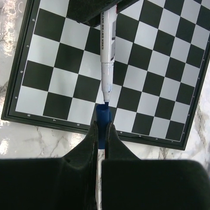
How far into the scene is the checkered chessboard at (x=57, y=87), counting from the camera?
0.249 metres
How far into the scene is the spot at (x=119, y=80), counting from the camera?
0.273 metres
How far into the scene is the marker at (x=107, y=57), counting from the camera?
0.115 metres
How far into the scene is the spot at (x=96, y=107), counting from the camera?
0.137 metres
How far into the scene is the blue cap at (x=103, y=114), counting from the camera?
0.134 metres
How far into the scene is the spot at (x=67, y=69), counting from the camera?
0.250 metres
